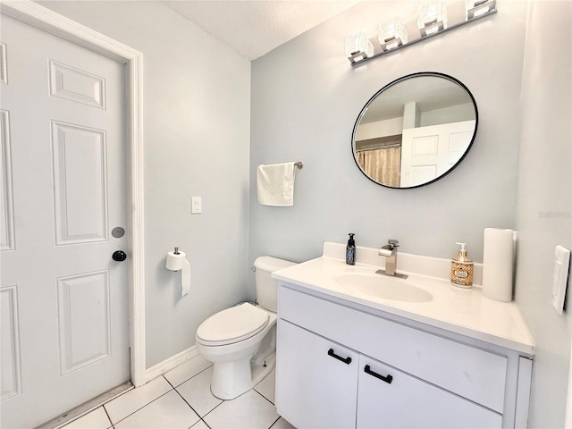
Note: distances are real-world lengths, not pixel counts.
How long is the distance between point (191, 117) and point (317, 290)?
1378mm

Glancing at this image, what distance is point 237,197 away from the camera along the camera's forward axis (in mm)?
1882

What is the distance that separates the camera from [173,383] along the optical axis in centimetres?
142

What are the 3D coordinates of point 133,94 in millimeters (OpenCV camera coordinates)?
(-852, -672, 1274)

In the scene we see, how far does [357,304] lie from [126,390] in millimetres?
1487

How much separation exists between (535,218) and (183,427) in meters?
1.69

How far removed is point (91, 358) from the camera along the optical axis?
1271 mm

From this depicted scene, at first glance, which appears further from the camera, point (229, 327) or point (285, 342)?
point (229, 327)

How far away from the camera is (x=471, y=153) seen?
105cm

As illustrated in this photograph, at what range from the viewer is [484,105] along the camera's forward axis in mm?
1019

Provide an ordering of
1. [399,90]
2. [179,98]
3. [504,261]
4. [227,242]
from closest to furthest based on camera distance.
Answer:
[504,261], [399,90], [179,98], [227,242]

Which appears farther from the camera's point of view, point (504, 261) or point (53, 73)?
point (53, 73)

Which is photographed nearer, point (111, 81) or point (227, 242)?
point (111, 81)

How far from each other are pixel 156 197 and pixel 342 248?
3.92 ft

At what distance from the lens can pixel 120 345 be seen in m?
1.37

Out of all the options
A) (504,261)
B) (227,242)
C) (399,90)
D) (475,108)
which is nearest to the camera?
(504,261)

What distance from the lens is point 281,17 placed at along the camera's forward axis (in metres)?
1.46

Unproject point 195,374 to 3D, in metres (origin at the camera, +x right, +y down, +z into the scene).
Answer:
(-0.60, 1.06, 1.51)

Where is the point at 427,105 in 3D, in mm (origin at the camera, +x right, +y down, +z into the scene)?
(712, -546, 1146)

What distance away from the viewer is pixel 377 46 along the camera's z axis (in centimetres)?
128

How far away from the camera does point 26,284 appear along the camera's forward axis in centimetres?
105

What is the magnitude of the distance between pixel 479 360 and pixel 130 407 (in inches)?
65.0

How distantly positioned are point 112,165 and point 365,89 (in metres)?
1.51
